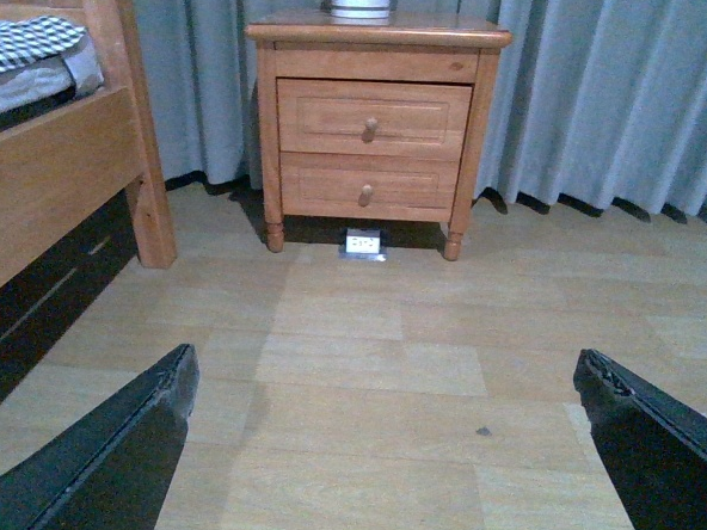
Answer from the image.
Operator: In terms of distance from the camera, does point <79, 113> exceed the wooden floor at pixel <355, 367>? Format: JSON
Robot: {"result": false}
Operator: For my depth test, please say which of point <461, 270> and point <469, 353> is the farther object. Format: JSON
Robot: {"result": "point <461, 270>"}
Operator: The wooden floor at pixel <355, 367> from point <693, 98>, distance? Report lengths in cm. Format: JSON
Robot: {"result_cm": 104.6}
